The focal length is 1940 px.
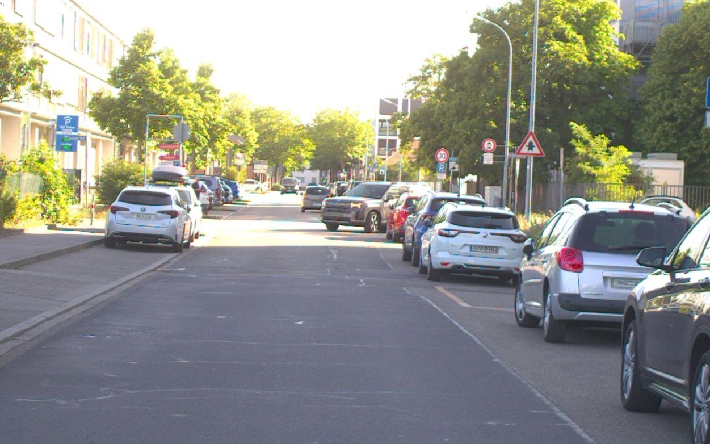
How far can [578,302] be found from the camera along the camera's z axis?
1987 cm

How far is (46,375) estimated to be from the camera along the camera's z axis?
1538 centimetres

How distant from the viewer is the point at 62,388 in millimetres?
14551

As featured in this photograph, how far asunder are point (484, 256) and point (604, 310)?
14.8 m

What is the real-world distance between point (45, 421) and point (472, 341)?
8.29m

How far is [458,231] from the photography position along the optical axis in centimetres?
3484

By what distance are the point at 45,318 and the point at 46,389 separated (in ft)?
22.1

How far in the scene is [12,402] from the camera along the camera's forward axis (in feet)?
44.4

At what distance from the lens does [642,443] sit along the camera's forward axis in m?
12.6

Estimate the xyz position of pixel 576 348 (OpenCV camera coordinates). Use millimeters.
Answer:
(2263, 1289, 19935)

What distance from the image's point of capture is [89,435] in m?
12.0

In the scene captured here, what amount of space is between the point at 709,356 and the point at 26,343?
8.46 metres

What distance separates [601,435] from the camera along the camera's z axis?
12.8m

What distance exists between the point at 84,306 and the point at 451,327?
4640mm

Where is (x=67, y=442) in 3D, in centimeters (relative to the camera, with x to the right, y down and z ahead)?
(-174, 133, 1175)

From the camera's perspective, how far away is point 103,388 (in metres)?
14.7

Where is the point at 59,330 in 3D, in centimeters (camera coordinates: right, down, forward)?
(-303, 110, 1988)
